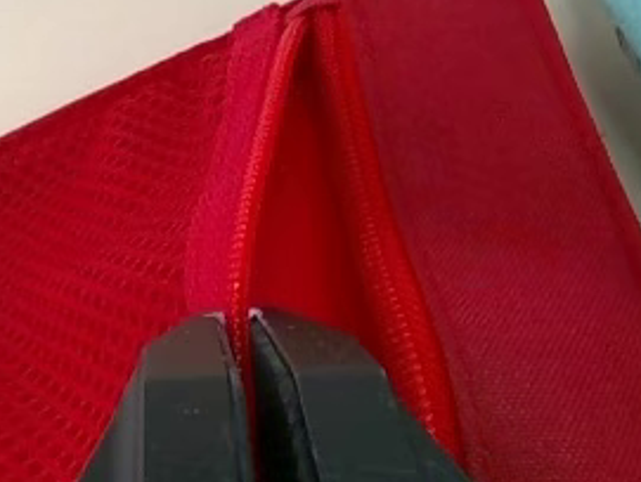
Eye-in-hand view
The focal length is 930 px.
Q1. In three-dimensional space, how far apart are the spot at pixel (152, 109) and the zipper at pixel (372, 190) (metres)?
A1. 0.057 m

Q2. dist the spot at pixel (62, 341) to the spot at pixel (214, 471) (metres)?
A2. 0.094 m

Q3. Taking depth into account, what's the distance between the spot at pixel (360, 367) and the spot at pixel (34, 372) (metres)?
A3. 0.088 m

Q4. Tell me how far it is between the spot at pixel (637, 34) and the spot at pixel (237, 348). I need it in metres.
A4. 0.088 m

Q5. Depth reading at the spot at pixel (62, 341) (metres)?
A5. 0.153 m

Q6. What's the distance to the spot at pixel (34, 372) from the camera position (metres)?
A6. 0.152 m

